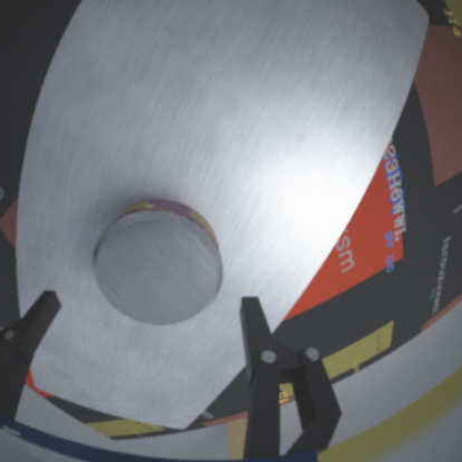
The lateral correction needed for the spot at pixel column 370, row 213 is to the right.
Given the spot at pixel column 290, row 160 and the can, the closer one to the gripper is the can.
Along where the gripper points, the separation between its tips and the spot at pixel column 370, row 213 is nine centimetres.
